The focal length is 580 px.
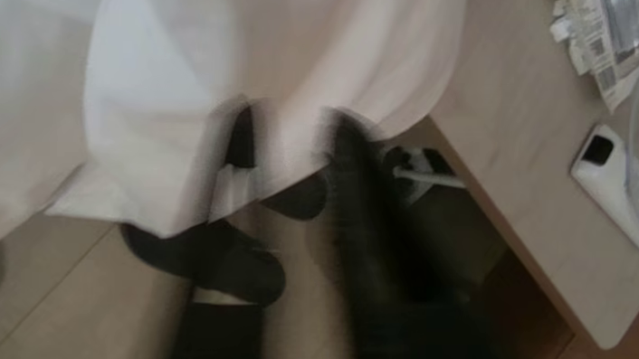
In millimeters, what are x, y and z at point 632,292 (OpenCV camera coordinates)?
(276, 100, 559)

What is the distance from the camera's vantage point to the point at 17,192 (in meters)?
0.179

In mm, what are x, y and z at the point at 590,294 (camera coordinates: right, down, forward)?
(228, 97, 532)

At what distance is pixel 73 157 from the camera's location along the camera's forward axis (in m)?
0.193

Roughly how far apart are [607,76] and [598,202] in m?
0.106

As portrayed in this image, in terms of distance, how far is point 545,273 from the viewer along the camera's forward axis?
503 millimetres

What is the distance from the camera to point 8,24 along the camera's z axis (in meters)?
0.154

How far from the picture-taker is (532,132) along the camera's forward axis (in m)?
0.479

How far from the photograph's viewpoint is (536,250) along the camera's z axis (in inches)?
19.47

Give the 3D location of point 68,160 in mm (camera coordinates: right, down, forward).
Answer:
(-86, -6, 192)

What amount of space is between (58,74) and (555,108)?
416 mm

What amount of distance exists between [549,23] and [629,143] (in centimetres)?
12.1

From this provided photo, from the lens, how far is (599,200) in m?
0.514

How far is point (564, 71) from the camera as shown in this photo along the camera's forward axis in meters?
0.491

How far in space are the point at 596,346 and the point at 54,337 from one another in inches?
29.13

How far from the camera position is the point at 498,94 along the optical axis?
0.457 m

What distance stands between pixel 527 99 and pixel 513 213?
3.52 inches

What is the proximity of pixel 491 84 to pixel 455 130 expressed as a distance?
0.157 feet
